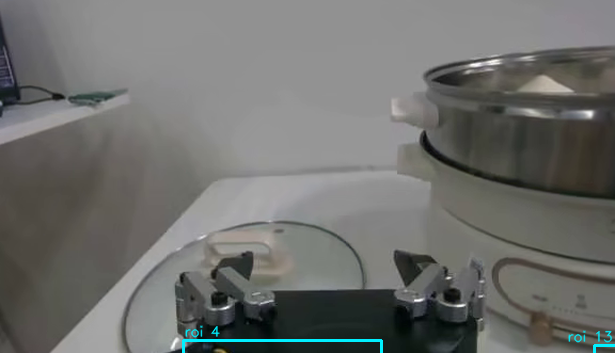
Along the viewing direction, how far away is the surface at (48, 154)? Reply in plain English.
About 32.0 inches from the camera.
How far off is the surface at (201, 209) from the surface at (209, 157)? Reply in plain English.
6.5 inches or so.
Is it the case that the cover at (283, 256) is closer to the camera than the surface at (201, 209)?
Yep
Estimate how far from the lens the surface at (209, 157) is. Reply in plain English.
I'd estimate 30.0 inches.
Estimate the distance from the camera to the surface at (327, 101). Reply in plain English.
The surface at (327, 101) sits about 26.9 inches away.
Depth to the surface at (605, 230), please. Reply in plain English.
It's roughly 9.7 inches from the lens.
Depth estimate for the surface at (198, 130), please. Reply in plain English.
Its depth is about 29.2 inches.
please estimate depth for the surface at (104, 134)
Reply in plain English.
Depth: 30.6 inches.
